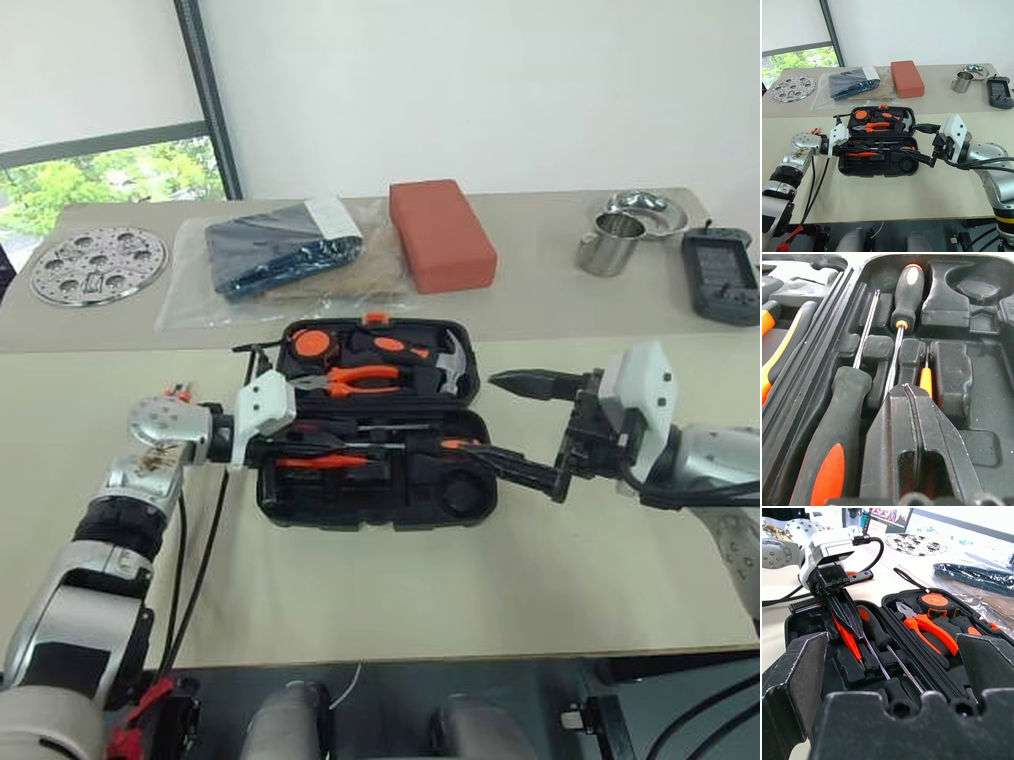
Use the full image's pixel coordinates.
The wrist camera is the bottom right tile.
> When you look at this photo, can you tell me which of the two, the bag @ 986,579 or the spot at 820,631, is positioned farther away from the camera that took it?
It would be the bag @ 986,579.
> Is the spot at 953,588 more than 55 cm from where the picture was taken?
no
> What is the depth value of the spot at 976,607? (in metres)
It's 0.403 m away.
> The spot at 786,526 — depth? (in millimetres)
Roughly 275 mm from the viewpoint.
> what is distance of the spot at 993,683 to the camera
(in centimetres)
Approximately 7.4 cm.
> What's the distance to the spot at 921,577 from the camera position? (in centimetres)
The depth is 50.4 cm.
